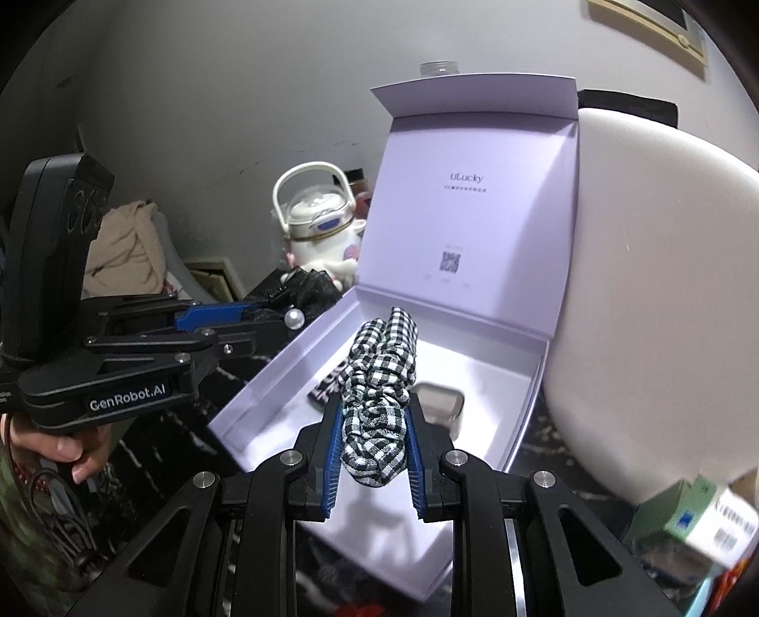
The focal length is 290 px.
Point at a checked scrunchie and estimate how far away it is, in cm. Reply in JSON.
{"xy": [378, 376], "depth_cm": 11.8}
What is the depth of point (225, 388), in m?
0.331
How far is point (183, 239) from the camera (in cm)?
96.1
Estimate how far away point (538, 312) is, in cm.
22.4
